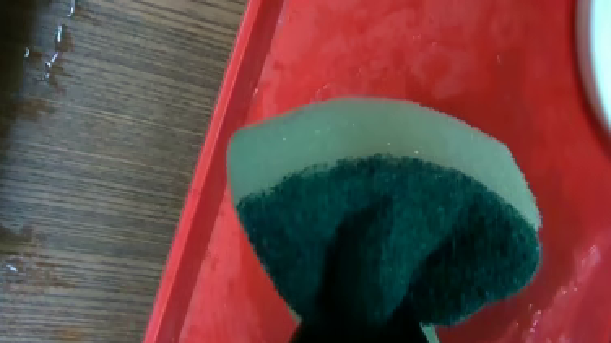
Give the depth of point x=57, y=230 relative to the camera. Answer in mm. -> 188 millimetres
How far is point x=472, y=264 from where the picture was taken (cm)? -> 8.3 centimetres
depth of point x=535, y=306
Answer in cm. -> 24.4 centimetres
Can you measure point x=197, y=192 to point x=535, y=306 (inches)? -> 6.5 inches
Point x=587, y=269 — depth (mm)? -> 249 millimetres
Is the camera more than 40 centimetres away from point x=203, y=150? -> no
